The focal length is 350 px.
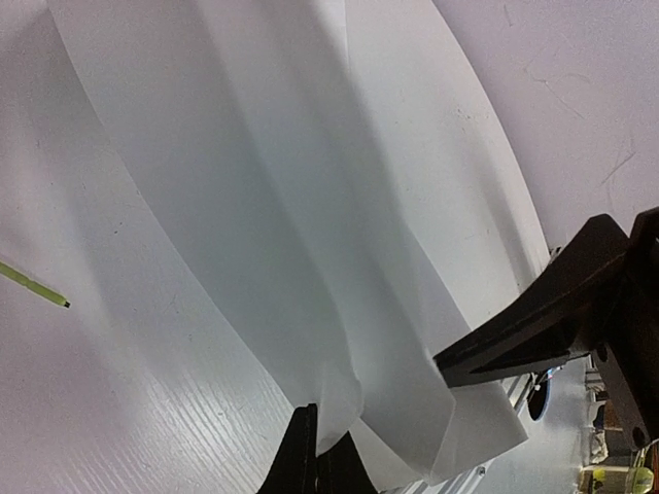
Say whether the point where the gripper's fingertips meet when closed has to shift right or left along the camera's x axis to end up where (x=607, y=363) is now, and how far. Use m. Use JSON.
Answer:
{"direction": "right", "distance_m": 0.118}

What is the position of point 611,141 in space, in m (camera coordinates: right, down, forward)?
(0.498, -0.170, 0.442)

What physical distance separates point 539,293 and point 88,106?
0.839 ft

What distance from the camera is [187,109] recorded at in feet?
0.547

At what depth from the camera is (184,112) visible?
16.6 centimetres

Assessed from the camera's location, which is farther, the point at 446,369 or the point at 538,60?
the point at 538,60

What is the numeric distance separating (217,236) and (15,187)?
0.419 feet

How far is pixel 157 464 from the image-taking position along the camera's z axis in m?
0.158

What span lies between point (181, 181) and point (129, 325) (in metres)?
0.086

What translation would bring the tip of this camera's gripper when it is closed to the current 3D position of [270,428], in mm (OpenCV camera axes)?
(-33, 70, 110)

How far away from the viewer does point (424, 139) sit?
0.380 meters

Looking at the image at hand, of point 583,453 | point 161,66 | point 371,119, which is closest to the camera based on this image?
point 161,66

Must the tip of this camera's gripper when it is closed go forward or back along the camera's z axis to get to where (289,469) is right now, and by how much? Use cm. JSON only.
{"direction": "back", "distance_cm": 3.3}

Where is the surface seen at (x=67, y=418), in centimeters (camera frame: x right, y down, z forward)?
(-13.6, 9.5, 13.7)

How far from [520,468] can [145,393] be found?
0.469 metres

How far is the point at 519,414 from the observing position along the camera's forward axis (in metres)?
0.361

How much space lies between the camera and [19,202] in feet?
0.478

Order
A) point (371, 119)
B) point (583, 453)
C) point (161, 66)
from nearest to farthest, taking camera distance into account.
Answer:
point (161, 66), point (371, 119), point (583, 453)

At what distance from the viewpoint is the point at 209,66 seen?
6.88 inches

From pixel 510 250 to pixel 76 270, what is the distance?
0.499 metres

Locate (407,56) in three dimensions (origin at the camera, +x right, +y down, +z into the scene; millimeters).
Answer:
(116, -247, 416)

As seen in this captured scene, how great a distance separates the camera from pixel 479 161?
457 millimetres

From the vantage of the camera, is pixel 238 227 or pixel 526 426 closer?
pixel 238 227

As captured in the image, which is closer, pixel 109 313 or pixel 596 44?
pixel 109 313

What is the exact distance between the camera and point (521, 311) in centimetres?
9.8

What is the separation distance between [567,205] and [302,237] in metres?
0.583

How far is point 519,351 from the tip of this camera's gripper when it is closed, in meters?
0.078
